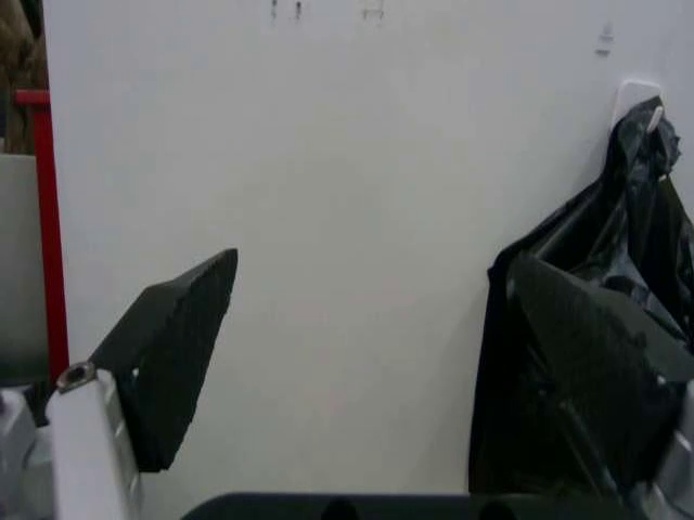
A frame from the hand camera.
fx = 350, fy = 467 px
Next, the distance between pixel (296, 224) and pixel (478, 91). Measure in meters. 0.266 m
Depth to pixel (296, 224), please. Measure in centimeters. 47.6 cm
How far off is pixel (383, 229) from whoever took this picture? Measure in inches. 18.5 in
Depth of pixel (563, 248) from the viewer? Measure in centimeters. 42.5 cm
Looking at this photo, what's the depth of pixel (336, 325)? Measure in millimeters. 494 mm
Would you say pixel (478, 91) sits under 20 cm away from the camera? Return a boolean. false
